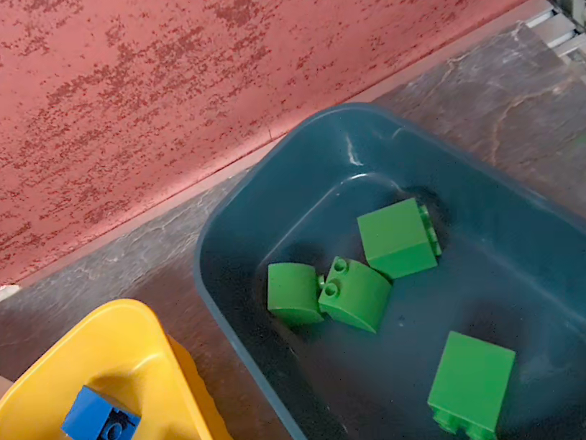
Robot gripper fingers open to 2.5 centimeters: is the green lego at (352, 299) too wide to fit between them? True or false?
true
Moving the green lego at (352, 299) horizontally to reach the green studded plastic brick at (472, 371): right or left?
right
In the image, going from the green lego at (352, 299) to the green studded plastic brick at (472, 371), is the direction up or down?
down
